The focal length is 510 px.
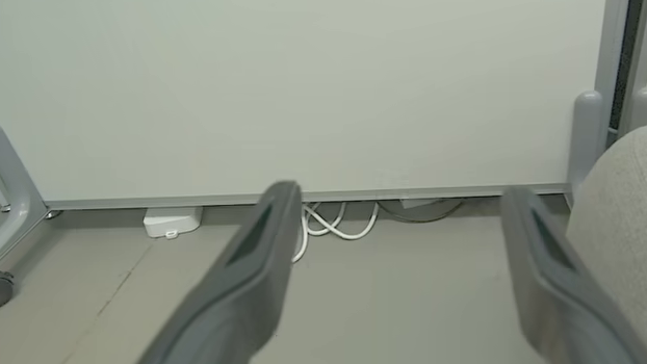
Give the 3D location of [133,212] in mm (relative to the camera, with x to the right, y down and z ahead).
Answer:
(-363, 59, 1047)

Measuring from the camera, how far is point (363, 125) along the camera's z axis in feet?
2.524

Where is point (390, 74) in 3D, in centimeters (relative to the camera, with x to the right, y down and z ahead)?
(9.4, -15.3, 71.2)

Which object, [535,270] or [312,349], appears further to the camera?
[312,349]

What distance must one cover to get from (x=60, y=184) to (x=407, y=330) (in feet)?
2.144

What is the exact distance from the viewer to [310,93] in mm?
754

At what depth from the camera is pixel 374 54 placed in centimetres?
70.0

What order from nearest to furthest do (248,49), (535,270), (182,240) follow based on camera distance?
(535,270), (248,49), (182,240)

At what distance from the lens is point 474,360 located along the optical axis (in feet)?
2.057

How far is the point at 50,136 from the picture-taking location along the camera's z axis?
2.926ft

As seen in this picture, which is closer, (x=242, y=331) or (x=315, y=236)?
(x=242, y=331)

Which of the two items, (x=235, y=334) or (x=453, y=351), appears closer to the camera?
(x=235, y=334)

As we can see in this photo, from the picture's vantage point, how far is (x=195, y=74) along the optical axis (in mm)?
773

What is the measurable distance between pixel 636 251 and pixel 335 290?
505mm

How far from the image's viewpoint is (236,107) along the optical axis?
79.1cm

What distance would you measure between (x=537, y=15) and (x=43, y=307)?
85.8cm

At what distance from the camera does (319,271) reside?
811 millimetres

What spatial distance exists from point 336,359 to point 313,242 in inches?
9.40

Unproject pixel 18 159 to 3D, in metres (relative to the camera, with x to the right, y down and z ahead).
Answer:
(-0.511, -0.038, 0.932)

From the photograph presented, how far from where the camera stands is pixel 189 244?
928mm

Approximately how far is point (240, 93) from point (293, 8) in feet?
0.518

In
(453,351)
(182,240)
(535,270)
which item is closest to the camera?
(535,270)

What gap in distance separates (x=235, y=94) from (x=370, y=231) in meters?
0.314
